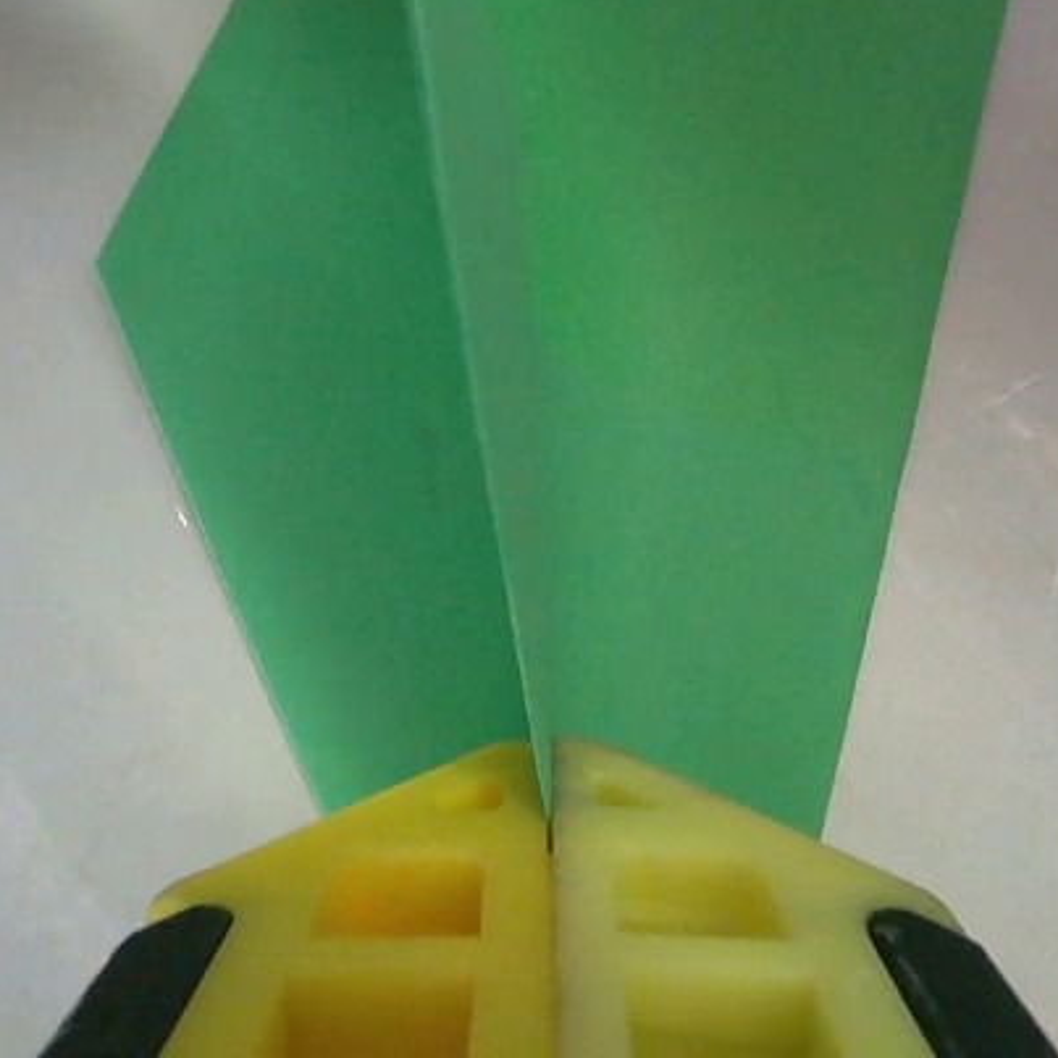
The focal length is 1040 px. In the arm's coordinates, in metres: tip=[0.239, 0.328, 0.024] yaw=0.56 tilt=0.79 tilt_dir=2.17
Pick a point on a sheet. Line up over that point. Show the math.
Sheet: pixel (699, 271)
Spot straight below the gripper: (554, 794)
Offset right in the image ≈ 0.017 m
Offset up in the image ≈ 0.058 m
Image right, in the arm's axes = (cos(yaw), sin(yaw)) = (cos(0.56), sin(0.56)) = (0.847, 0.531)
Image up, in the arm's axes = (-sin(yaw), cos(yaw)) = (-0.531, 0.847)
Move = offset right × image right + offset up × image up = 0.017 × (0.847, 0.531) + 0.058 × (-0.531, 0.847) = (-0.016, 0.058) m
Goal = tip + move = (0.239, 0.328) + (-0.016, 0.058) = (0.223, 0.386) m
Distance to move = √((-0.016)² + 0.058²) = 0.060 m
Lined up before the move (within 0.02 m)? 0.060 ≥ 0.02, so no
